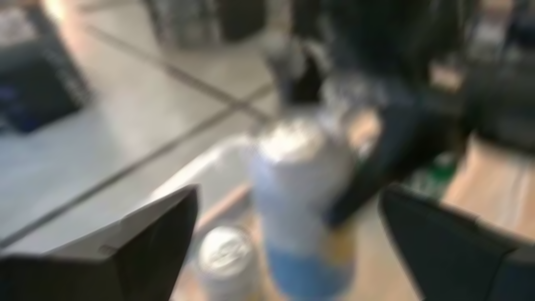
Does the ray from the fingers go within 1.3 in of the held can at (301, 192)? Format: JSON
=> {"estimate": true}
